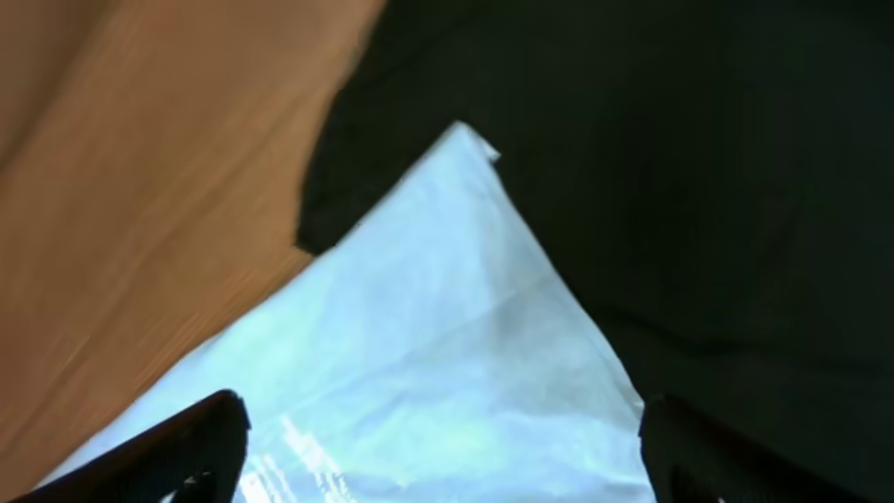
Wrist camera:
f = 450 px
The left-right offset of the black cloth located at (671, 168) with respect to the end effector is 14.2 cm to the right.
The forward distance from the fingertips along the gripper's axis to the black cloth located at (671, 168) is 20.7 cm.
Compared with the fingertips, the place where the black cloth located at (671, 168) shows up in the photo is higher.
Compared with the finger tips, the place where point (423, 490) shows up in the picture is lower.
